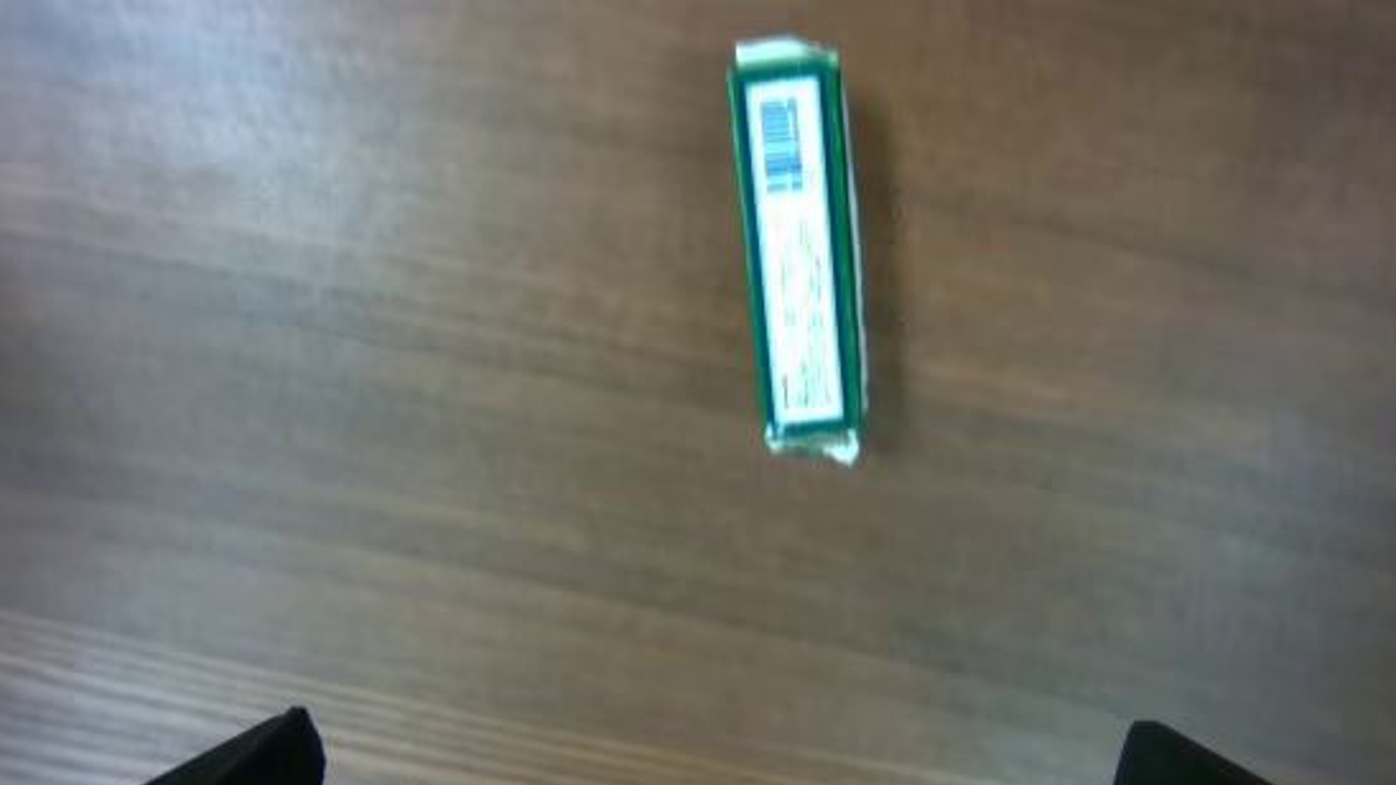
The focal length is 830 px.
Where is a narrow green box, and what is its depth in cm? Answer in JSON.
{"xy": [790, 113], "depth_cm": 19.6}
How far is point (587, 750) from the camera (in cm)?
26.8
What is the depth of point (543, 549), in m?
0.256
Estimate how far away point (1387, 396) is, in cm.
24.1
